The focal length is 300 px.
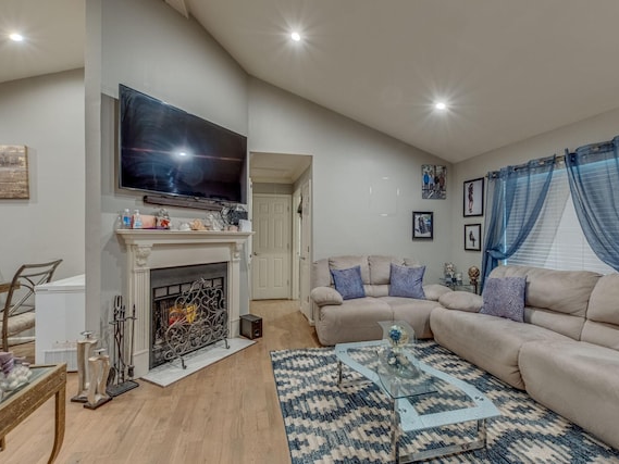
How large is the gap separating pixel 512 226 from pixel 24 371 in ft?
14.2

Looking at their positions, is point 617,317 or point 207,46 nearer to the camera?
point 617,317

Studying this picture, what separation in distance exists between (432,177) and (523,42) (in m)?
2.44

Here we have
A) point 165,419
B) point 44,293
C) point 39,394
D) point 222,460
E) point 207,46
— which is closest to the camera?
point 39,394

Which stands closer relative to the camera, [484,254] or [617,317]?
[617,317]

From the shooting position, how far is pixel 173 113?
9.57 ft

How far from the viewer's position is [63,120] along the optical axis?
3.46 m

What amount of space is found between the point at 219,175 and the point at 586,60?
3.34 meters

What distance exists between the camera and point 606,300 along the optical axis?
238 cm

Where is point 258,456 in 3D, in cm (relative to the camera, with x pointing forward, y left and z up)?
(171, 29, -128)

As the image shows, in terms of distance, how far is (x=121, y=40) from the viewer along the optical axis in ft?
8.35

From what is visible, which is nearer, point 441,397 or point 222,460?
point 222,460

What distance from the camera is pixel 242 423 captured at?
202 cm

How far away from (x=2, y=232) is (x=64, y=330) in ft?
5.23

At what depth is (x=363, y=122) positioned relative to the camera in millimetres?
4302

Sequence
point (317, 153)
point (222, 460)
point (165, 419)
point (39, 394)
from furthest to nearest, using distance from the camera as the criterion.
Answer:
point (317, 153), point (165, 419), point (222, 460), point (39, 394)

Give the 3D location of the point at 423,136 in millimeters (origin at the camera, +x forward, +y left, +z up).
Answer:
(4116, -1558, 1306)

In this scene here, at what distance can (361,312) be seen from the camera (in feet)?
11.0

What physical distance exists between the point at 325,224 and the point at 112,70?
2831mm

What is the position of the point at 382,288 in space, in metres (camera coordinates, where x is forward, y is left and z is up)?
(4.03, -0.97, -0.75)

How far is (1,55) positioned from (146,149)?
194cm

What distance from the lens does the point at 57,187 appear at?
3.43 meters

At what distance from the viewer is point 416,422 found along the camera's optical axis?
5.31 ft
